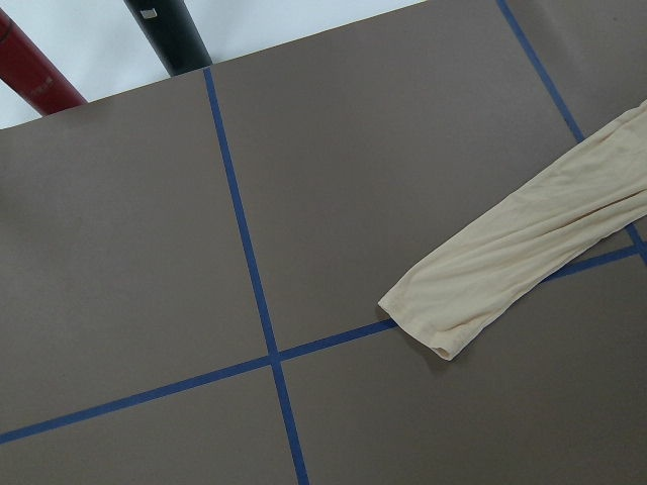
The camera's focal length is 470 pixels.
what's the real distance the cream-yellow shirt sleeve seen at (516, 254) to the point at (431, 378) 15.4 centimeters.
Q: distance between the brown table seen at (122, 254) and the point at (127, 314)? 7.2 centimeters.
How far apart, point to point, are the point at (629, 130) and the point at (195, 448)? 56.5 centimeters.
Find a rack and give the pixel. No rack visible.
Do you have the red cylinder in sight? Yes.
